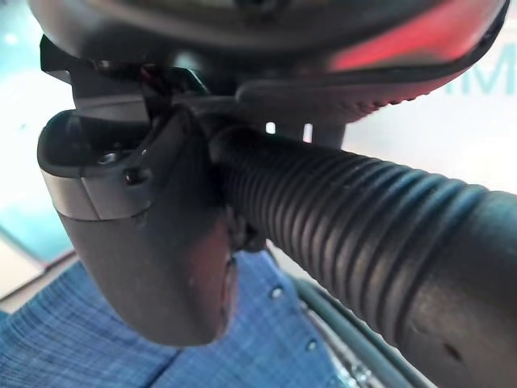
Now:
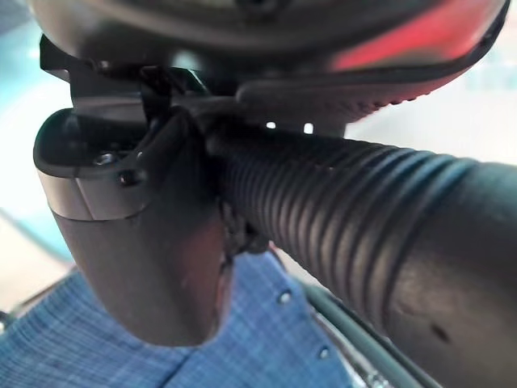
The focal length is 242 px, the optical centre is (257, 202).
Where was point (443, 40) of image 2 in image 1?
on the gripper
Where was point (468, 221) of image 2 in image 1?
on the gripper
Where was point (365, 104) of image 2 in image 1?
on the gripper
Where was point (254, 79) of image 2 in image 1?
on the gripper
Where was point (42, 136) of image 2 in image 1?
on the gripper
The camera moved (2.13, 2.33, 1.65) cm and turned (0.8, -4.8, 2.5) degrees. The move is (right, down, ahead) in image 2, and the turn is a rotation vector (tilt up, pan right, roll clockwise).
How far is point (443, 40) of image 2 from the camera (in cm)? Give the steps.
In image 1: it moves with the camera, so can't triangulate
Estimated depth ≈ 4.7 cm
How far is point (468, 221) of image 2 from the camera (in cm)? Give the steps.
In image 1: it moves with the camera, so can't triangulate
Estimated depth ≈ 3.9 cm
